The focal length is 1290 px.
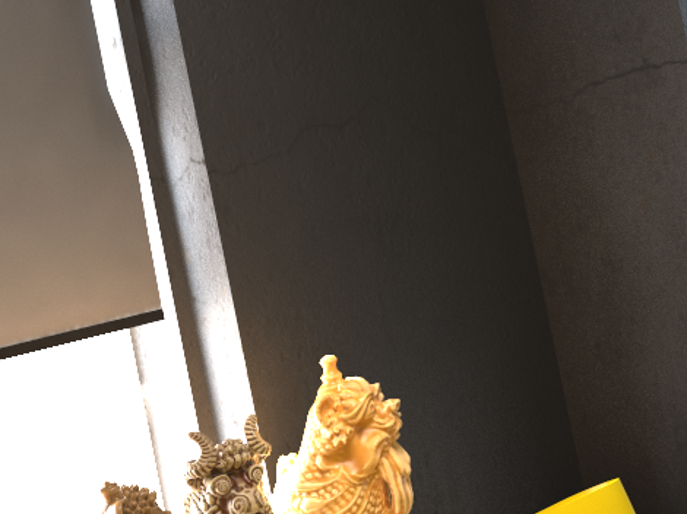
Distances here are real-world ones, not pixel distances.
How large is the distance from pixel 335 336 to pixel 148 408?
601mm

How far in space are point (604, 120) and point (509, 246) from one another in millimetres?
490

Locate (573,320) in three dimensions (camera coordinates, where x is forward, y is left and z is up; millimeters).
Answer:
(3957, -681, -185)

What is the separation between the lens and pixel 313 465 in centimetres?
295

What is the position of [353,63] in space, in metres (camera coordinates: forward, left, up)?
(3.65, -0.03, 0.55)

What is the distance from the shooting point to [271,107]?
346 centimetres

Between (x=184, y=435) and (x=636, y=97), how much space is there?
155 cm

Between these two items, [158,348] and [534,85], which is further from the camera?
[534,85]

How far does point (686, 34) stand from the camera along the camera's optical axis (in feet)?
11.3

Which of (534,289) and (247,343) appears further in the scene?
(534,289)

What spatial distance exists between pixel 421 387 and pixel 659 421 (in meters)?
0.68

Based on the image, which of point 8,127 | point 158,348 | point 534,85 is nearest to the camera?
point 8,127

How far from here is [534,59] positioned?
3.87 metres

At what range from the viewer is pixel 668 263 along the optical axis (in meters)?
3.65

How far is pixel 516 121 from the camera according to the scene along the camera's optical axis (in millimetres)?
3971

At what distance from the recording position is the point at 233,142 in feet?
11.1

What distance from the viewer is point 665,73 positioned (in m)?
3.53

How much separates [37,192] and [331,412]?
96 cm

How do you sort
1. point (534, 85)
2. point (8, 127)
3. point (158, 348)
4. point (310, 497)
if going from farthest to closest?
point (534, 85), point (158, 348), point (8, 127), point (310, 497)

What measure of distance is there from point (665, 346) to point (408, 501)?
1.07 m

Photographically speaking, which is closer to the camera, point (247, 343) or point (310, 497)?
point (310, 497)

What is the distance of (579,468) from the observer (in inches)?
160

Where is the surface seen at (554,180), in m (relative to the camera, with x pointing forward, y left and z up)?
(3.90, -0.62, 0.23)
